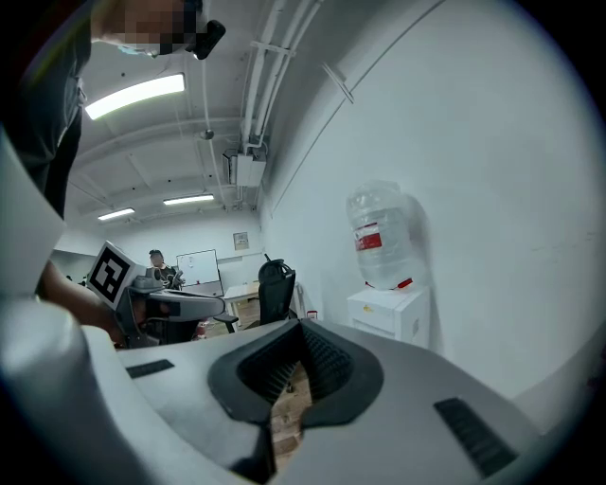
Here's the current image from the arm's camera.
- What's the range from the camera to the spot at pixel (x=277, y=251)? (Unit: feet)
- roughly 9.1 ft
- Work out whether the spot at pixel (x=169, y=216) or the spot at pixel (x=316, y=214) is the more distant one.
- the spot at pixel (x=169, y=216)
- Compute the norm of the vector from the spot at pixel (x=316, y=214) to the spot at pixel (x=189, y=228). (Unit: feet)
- roughly 14.1 ft
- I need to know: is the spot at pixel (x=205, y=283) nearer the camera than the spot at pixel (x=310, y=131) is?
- nope
